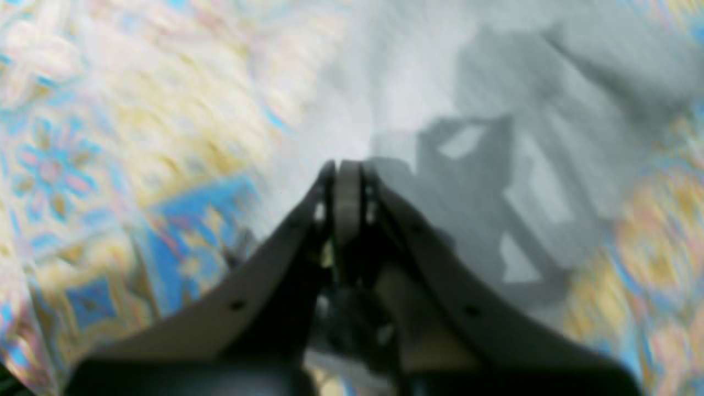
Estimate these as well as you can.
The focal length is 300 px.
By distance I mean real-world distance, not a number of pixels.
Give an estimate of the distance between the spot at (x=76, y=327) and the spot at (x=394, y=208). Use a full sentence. As the crow flies, the spot at (x=76, y=327) to the spot at (x=394, y=208) is 22.1 centimeters.
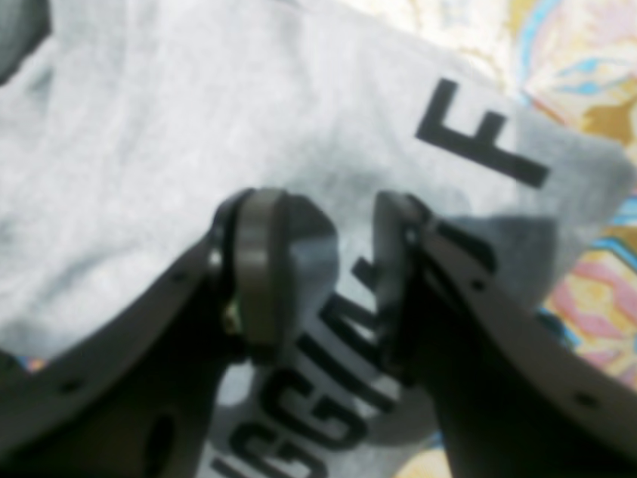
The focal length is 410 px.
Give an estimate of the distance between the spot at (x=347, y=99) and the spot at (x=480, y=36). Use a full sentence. As the crow flies, the spot at (x=347, y=99) to the spot at (x=480, y=36) is 4.9 centimeters.
